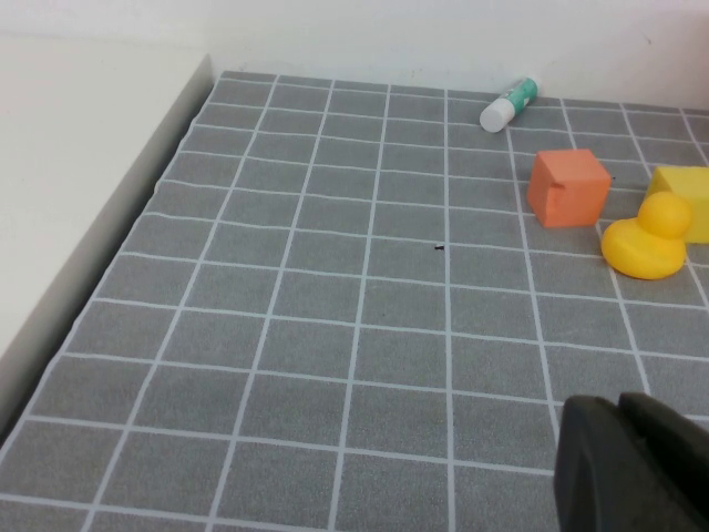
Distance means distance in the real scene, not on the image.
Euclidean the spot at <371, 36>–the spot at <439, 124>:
101 millimeters
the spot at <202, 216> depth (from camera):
441 millimeters
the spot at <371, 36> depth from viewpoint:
571 millimeters
